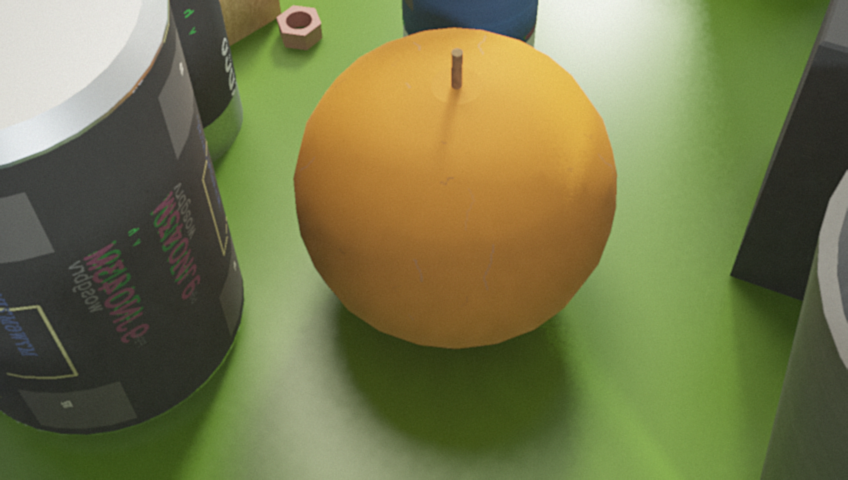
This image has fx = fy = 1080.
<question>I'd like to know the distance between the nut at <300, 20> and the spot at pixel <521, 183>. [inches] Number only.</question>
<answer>5.9</answer>
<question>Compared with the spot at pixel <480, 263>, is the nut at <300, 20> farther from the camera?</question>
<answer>Yes</answer>
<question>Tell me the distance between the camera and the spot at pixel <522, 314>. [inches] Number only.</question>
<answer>9.9</answer>
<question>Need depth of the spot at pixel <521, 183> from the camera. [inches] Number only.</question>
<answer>9.2</answer>
